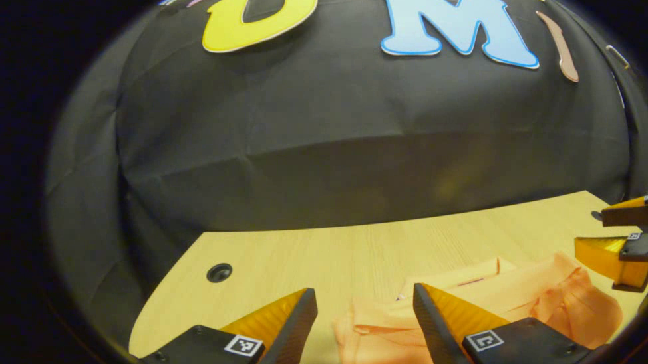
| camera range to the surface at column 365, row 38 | 11.9 in. |
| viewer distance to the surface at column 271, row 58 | 13.7 in. |
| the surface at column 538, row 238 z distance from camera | 8.8 in. |
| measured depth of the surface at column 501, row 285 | 6.7 in. |
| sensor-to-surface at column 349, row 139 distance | 15.0 in. |
